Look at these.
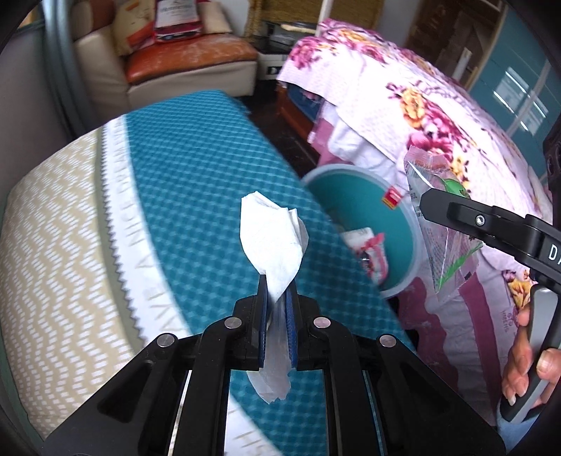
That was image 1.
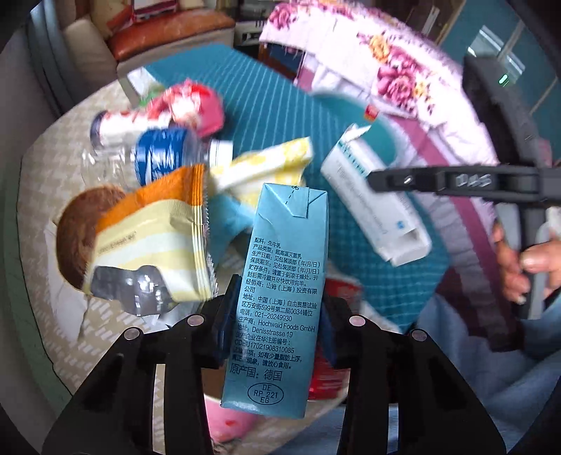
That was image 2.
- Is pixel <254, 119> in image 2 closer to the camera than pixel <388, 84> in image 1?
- yep
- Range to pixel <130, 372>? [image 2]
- 0.046 metres
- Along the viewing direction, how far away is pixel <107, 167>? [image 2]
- 0.149 metres
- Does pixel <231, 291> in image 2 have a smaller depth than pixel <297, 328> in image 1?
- nope
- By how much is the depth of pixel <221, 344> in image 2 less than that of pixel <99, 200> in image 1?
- 0.132 metres
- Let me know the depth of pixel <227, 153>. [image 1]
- 0.262 metres
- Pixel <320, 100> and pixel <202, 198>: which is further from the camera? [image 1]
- pixel <320, 100>
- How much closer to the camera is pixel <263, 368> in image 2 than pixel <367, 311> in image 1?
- 0.109 metres
